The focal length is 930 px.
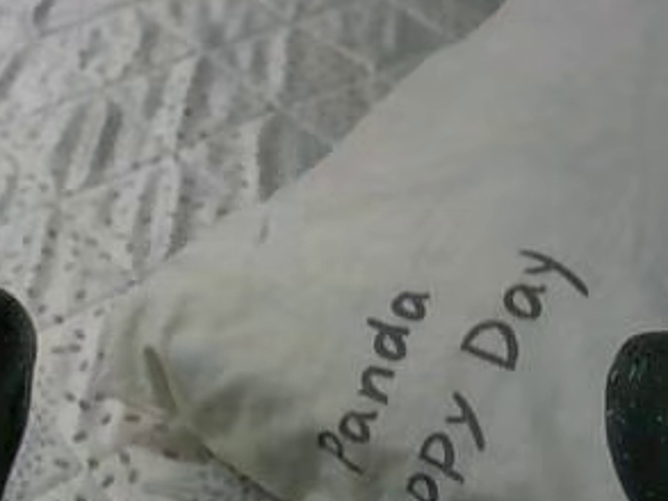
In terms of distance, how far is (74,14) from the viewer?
809 mm

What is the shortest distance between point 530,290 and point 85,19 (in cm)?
54.8

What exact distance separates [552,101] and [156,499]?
290 millimetres

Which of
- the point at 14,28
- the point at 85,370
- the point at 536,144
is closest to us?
the point at 536,144

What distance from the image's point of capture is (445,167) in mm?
454

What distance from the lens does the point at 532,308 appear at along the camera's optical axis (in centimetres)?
39.6

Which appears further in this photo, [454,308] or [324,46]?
[324,46]

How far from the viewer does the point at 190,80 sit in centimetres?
75.2

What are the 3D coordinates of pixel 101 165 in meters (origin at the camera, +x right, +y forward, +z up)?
(-0.169, 0.667, 0.061)

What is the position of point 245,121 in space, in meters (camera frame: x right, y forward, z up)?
(-0.069, 0.718, 0.098)

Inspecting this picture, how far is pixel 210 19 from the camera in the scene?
82.2 centimetres

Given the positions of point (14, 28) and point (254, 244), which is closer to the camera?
point (254, 244)

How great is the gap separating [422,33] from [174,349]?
0.493 m

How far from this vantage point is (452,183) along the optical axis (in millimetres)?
443

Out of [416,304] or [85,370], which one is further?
[85,370]

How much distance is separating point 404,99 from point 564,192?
0.139 meters

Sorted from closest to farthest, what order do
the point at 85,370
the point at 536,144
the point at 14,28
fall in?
1. the point at 536,144
2. the point at 85,370
3. the point at 14,28

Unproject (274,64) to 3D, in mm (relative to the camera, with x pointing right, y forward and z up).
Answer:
(-51, 780, 153)

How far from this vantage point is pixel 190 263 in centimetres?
45.4

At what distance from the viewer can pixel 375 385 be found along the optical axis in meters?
0.398

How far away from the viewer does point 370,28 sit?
0.836 metres

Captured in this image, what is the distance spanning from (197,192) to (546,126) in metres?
0.274

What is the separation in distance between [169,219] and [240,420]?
0.767 feet
